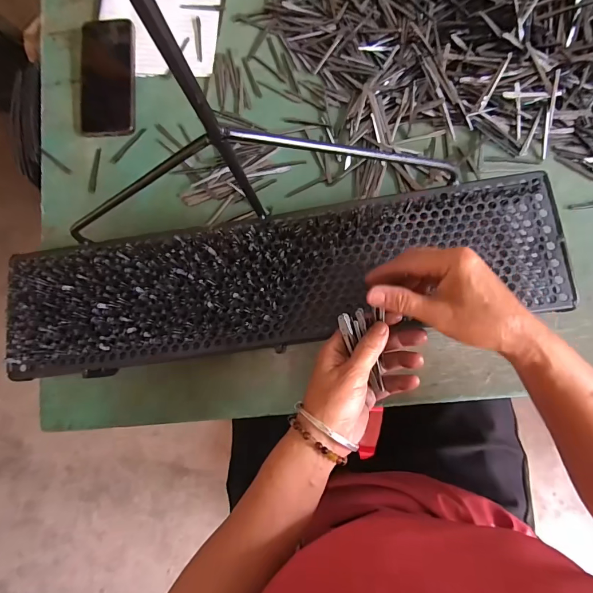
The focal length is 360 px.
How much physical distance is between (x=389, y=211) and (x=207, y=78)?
331mm

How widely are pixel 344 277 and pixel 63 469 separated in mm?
1182

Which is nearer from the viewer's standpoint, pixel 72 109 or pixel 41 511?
pixel 72 109

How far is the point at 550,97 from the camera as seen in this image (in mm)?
426

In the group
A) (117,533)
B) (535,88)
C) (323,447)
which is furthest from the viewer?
(117,533)

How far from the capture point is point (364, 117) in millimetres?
462

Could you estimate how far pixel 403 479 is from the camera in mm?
402

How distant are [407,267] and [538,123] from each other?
30.0 cm

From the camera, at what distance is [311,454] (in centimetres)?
28.9

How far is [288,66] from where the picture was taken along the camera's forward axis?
1.618 ft

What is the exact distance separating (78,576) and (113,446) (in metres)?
0.395

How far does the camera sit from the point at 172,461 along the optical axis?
1078mm

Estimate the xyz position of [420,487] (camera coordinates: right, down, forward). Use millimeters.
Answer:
(130, 201, 380)

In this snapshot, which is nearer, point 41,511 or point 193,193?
point 193,193

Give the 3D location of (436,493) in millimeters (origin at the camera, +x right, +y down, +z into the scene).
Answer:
(144, 202, 371)

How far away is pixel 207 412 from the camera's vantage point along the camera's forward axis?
0.456m

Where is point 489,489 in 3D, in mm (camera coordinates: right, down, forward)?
(217, 218, 407)

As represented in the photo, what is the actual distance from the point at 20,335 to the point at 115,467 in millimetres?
878

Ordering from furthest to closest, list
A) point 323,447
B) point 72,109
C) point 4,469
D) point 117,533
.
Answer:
point 4,469 > point 117,533 > point 72,109 > point 323,447

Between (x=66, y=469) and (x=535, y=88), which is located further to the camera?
(x=66, y=469)

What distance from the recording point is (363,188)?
0.458 meters

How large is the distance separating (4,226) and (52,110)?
43.08 inches

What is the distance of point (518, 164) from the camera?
0.446 metres
